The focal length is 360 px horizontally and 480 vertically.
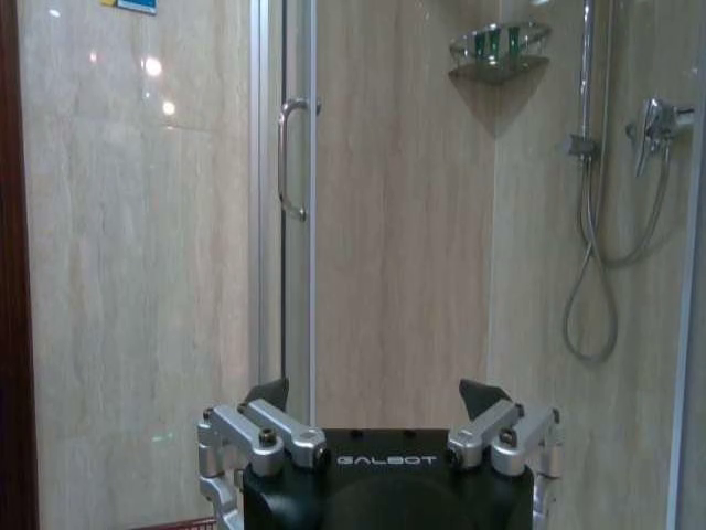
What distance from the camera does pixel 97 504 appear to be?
872mm

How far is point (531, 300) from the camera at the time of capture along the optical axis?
108.0cm

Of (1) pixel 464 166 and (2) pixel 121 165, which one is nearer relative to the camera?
(2) pixel 121 165

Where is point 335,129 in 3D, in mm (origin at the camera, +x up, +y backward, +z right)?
(300, -1034, -65)

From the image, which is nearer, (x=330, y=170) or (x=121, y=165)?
(x=121, y=165)

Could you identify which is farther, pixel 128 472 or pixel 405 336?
pixel 405 336

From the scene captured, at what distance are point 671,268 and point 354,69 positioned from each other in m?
0.849

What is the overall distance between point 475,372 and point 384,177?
1.971ft

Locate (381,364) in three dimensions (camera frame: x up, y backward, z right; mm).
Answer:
(-225, -1121, 71)

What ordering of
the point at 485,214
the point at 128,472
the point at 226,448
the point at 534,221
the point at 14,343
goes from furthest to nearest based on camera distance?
the point at 485,214 → the point at 534,221 → the point at 128,472 → the point at 14,343 → the point at 226,448

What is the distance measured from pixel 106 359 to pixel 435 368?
3.052ft

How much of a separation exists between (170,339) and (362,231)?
564 mm

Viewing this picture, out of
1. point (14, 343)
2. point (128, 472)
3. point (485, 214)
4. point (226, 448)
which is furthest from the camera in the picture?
point (485, 214)

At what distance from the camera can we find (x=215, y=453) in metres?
0.145

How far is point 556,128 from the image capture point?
1.007 meters

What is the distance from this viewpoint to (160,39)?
0.870 meters

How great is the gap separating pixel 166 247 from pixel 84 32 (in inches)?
15.77

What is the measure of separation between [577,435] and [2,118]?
1450 mm

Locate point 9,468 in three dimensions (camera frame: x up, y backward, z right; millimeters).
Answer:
(-335, -798, -778)

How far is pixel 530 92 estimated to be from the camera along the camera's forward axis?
110.0 cm

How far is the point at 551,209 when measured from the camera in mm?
1024

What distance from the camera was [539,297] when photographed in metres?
1.051

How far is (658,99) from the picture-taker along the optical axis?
76.3cm
